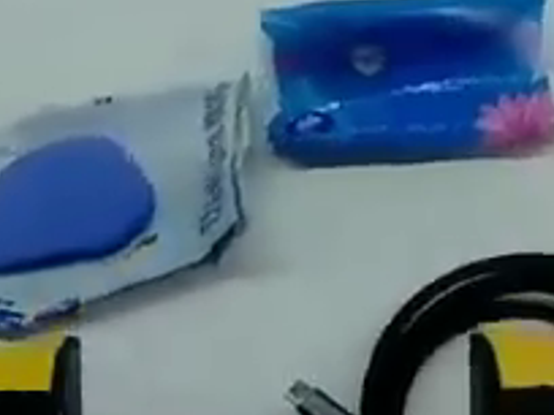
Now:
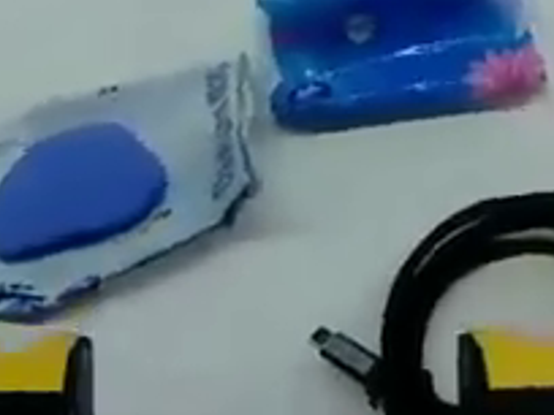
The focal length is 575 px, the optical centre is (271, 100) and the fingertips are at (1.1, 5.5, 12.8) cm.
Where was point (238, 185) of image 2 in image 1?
[226, 222]
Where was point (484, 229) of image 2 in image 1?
[478, 289]
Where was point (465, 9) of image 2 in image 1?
[480, 47]
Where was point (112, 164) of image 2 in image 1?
[100, 180]
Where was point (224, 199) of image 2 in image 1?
[210, 234]
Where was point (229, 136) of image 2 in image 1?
[221, 167]
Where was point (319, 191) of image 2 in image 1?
[309, 230]
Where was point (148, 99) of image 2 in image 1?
[141, 114]
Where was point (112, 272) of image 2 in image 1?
[93, 296]
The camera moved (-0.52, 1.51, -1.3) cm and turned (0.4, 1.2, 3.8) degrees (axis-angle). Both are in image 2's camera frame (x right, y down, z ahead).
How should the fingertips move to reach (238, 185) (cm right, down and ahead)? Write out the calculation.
Same point in image 1: (226, 222)
Lens distortion: small
Corrected for the turn = (226, 222) rotated by (-0.4, -1.2, -3.8) degrees = (222, 230)
Shift in y = 230 - 185 = 45 px
Pixels from centre = 230 - 100 = 130 px
Depth = (focal length · move down - pixels from centre · move ahead) / shift = (575 · 1.51 - 130 · (-1.3)) / 45 = (868.25 - (-169)) / 45 = 1037.25 / 45 = 23.1 cm
Right of the camera = (x - centre x) · depth / focal length = (238 - 271) · 23.1 / 575 = -1.3 cm
Down from the camera = (y - centre y) · depth / focal length = (185 - 100) · 23.1 / 575 = 3.4 cm
From the fingertips = (right, down, depth) - fingertips = (-1.3, 3.4, 23.1) - (1.1, 5.5, 12.8) = (-2.4, -2.1, 10.3) cm
Between the fingers? no
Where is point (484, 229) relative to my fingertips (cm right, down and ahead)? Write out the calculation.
Same point in image 1: (478, 289)
Lens distortion: too large to triangulate
Estimated depth ≈ 19.6 cm
Right of the camera ≈ 7.8 cm
Down from the camera ≈ 4.7 cm
From the fingertips = (right, down, depth) - fingertips = (7.8, 4.7, 19.6) - (1.1, 5.5, 12.8) = (6.7, -0.8, 6.8) cm
Between the fingers? no
